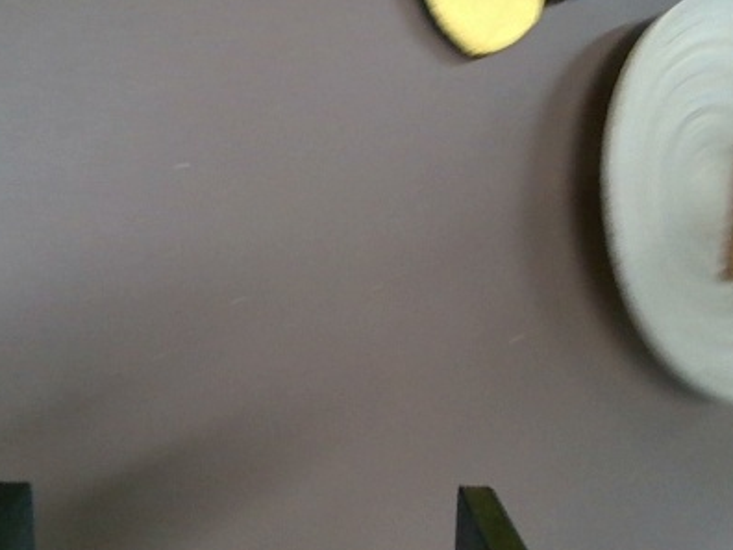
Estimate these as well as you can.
the plate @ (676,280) sideways correction (m) ... right: 0.28
